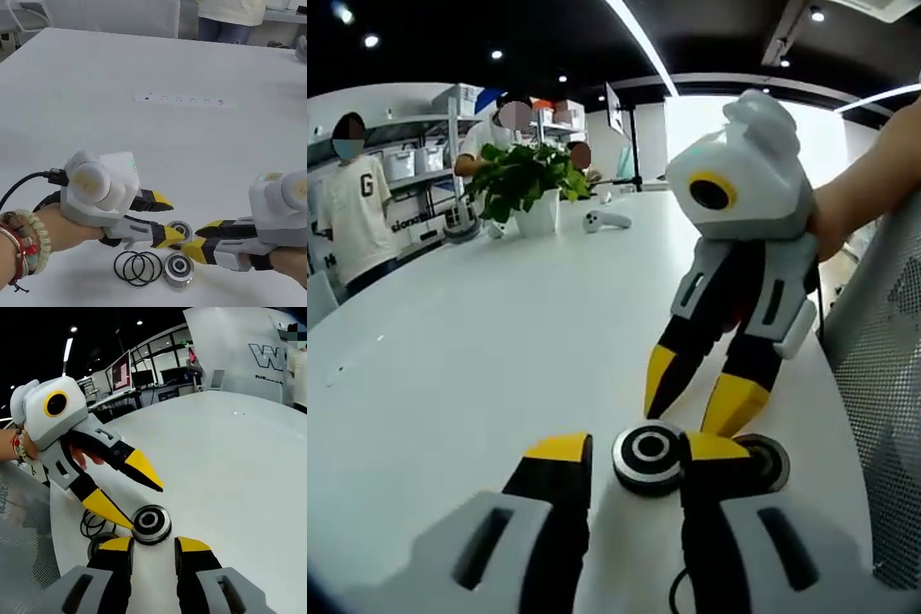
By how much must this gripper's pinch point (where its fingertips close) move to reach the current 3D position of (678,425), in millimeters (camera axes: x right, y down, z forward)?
(23, 15, 44)

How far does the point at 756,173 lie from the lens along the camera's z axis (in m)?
0.106

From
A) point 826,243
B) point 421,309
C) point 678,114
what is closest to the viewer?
point 826,243

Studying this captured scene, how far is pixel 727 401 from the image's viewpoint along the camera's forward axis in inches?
4.66

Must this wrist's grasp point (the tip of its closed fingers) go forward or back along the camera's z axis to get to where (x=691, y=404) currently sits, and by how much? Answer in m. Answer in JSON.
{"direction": "forward", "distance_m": 0.058}

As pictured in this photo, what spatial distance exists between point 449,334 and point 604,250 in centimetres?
33.1

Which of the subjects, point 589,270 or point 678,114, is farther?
point 678,114

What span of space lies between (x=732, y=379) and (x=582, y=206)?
1.336 m

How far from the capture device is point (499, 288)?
0.414 meters

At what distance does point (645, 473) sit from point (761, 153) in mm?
171

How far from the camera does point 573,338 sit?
26.1 centimetres

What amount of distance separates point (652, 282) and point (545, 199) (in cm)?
50.6

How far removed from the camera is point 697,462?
0.085 metres

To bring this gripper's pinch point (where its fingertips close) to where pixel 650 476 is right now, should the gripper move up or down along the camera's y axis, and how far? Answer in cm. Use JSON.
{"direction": "down", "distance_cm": 2.2}

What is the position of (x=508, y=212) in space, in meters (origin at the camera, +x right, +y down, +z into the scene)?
(-0.304, -0.264, 0.694)

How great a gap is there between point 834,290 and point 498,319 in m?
2.414

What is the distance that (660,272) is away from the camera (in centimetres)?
38.8

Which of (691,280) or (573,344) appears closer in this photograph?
(691,280)

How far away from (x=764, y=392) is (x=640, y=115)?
598.6cm

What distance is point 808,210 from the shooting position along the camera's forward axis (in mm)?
119

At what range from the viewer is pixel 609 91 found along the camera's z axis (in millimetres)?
1573

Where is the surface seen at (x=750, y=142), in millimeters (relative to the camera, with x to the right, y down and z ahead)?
(66, -84, 105)

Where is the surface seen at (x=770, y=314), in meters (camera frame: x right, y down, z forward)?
(0.079, 0.003, 0.120)

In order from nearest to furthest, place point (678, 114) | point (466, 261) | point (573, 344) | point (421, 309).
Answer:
1. point (573, 344)
2. point (421, 309)
3. point (466, 261)
4. point (678, 114)

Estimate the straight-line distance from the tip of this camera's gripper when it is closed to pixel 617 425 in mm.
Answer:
56

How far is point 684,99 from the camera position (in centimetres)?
412.2
